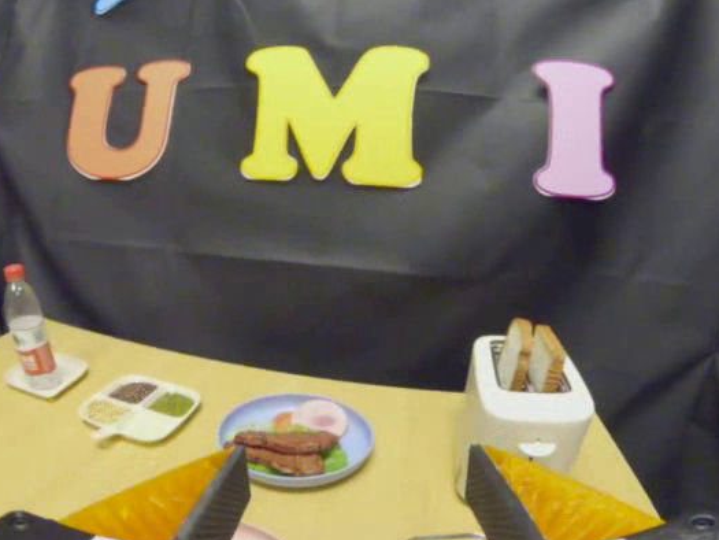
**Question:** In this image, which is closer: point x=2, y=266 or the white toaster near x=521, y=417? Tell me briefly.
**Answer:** The white toaster near x=521, y=417 is nearer.

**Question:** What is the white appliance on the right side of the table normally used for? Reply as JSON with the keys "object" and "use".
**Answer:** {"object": "toaster", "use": "toasting slices of bread"}

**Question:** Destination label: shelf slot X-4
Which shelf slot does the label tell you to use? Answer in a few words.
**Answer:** Slot X-4

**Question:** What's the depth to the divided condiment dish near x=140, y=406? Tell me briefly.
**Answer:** Its depth is about 0.546 m.

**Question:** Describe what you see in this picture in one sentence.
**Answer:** A light-coloured table holds a bottle on a small plate, a divided dish of seasonings, a plate of food and a white toaster with bread in it, in front of a black cloth with colourful letters on it, with my gripper's fingers at the bottom.

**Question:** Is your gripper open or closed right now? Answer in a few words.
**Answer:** It is open.

